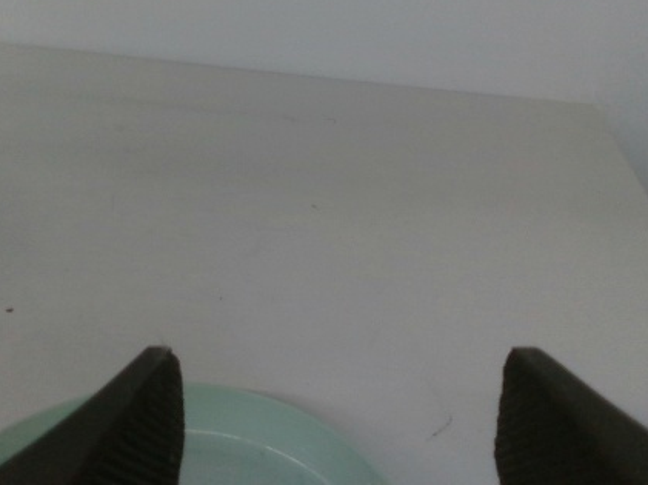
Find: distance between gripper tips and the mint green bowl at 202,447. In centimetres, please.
about 18.0 centimeters
